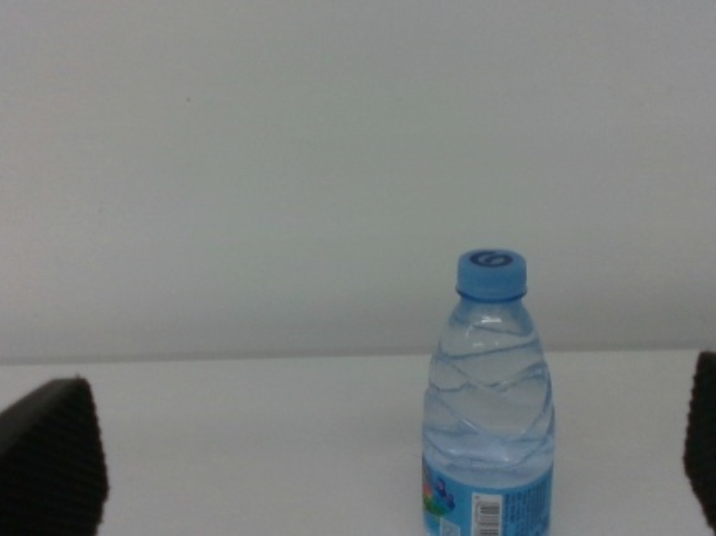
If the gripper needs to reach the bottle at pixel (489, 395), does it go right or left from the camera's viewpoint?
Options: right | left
right
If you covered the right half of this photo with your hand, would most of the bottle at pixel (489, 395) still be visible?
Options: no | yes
no
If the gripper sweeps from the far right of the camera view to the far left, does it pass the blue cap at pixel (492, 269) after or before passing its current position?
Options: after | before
before
